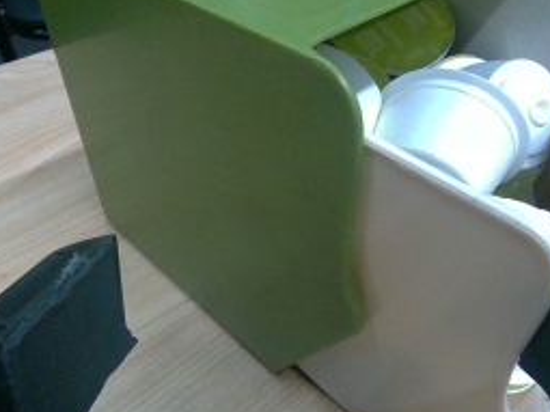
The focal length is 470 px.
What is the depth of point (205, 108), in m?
0.121
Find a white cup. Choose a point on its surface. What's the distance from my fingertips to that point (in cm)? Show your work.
Where the fingertips would meet: pixel (313, 279), depth ≈ 11.4 cm
White cup: pixel (449, 119), depth ≈ 13.6 cm
Ahead = object depth - fingertip depth = 13.6 - 11.4 = 2.2 cm
Right of the fingertips ≈ 4.2 cm
Down from the fingertips ≈ -4.5 cm
Distance = sqrt(ahead^2 + right^2 + down^2) = sqrt(2.2^2 + 4.2^2 + (-4.5)^2) = 6.5 cm
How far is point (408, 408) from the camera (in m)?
0.129
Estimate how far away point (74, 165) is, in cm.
26.7
